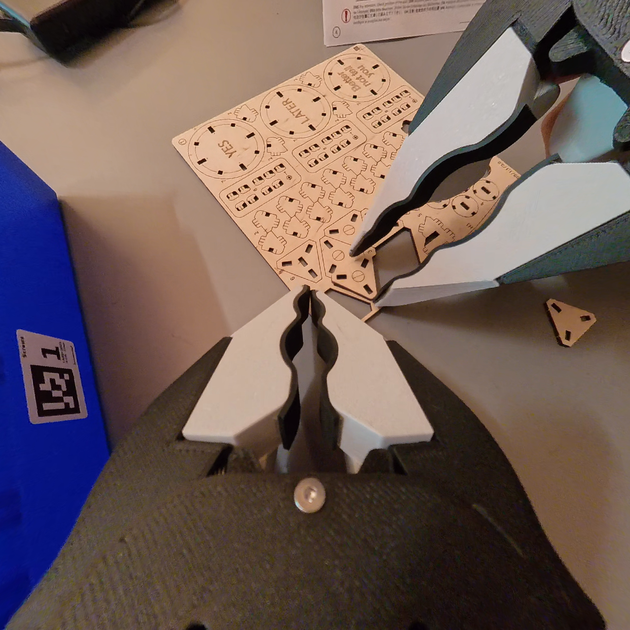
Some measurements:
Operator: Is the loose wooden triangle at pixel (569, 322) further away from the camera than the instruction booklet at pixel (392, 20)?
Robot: No.
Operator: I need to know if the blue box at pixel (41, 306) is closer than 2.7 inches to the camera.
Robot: No.
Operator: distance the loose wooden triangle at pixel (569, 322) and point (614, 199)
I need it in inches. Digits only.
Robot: 4.6
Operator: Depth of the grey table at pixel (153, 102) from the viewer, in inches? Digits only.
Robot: 8.0
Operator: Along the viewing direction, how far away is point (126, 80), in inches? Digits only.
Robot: 8.2
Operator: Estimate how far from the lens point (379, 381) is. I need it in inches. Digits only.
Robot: 3.1
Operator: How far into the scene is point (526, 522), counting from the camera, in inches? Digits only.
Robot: 2.0
